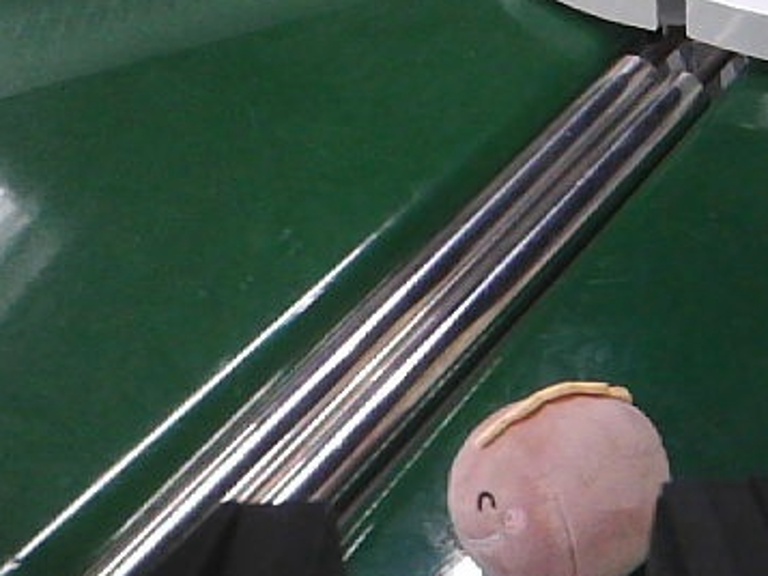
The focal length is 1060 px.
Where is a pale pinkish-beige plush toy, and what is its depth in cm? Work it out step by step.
Location: (558, 478)
Endpoints: (461, 544), (661, 444)
Apparent size = √((661 - 461)² + (544 - 444)²) = 224 px
Physical size ≈ 9.1 cm
Distance from the camera = focal length × physical size / apparent size = 1060 × 9.1 / 224 = 43.1 cm
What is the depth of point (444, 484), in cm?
49.6
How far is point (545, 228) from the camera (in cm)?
59.7
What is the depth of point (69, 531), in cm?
51.9
